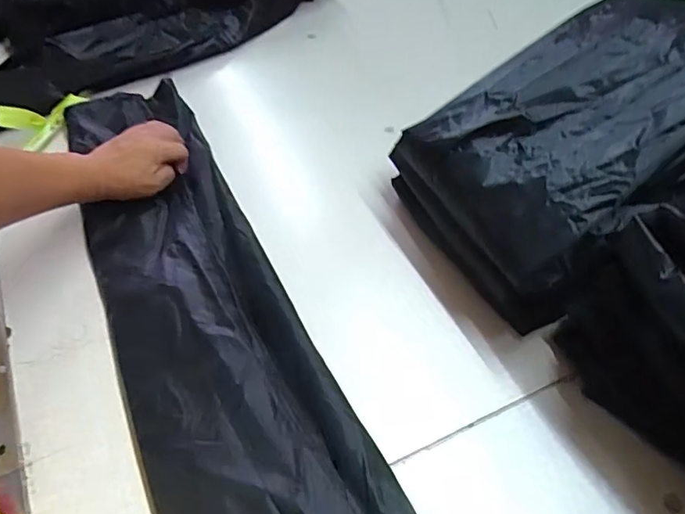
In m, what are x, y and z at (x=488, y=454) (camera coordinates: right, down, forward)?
(0.119, 0.163, 0.399)

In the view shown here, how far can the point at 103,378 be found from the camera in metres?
0.438

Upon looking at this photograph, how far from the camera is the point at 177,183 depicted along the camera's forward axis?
0.566 meters

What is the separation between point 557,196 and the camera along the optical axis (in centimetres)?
40.7

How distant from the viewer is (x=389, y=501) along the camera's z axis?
359 millimetres

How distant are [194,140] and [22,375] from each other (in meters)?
0.321

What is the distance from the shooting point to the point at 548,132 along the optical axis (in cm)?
44.8

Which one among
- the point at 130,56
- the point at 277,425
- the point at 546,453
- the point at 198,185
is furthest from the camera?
the point at 130,56

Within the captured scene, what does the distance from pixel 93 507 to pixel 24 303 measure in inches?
8.86

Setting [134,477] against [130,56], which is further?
[130,56]

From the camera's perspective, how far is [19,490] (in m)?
0.384

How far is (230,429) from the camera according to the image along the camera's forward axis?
36.2 cm

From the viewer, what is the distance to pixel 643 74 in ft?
1.443

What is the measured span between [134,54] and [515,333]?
620 mm

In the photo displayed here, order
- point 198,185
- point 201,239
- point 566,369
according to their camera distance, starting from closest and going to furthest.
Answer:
point 566,369 → point 201,239 → point 198,185

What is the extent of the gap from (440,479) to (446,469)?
0.033 feet

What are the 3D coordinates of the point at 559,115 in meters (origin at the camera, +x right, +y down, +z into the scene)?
(0.190, -0.122, 0.453)

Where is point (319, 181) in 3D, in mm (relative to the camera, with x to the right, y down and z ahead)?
(-50, -156, 1082)

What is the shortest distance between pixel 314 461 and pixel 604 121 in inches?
14.32

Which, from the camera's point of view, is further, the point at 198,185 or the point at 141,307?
the point at 198,185

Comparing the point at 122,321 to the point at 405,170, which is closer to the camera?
the point at 122,321

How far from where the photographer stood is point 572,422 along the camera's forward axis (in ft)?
1.368

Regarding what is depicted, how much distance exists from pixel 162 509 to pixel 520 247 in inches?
14.07
